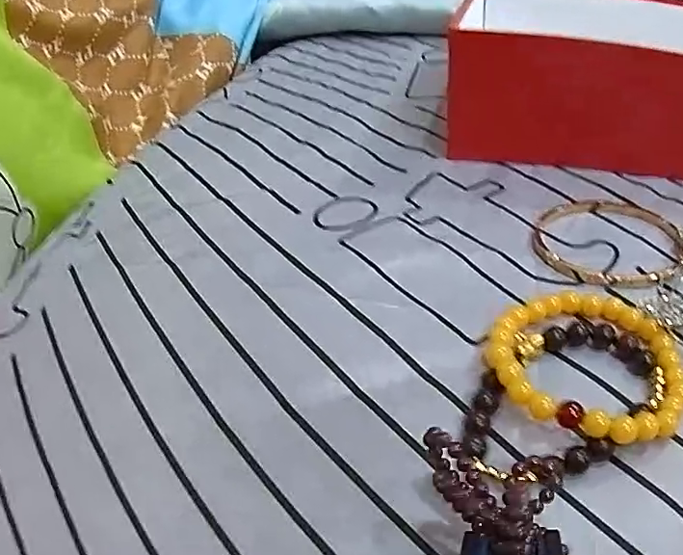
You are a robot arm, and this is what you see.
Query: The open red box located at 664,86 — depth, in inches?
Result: Depth: 8.8 in.
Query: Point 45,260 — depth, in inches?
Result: Depth: 10.3 in.
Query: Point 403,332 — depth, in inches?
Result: Depth: 7.4 in.
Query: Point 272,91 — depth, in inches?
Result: Depth: 15.4 in.
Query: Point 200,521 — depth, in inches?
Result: Depth: 5.7 in.
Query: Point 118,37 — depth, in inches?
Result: Depth: 16.6 in.
